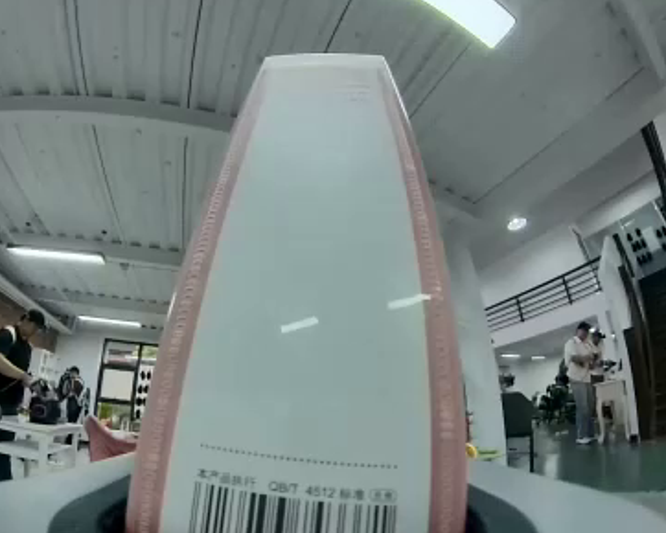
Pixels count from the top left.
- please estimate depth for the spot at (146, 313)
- Around 430.4 cm
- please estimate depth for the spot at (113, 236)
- Around 260.8 cm
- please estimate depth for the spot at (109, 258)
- Around 262.8 cm
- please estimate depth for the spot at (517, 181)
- Around 232.4 cm
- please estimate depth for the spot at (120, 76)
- Around 129.6 cm
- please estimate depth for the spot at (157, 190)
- Around 220.1 cm
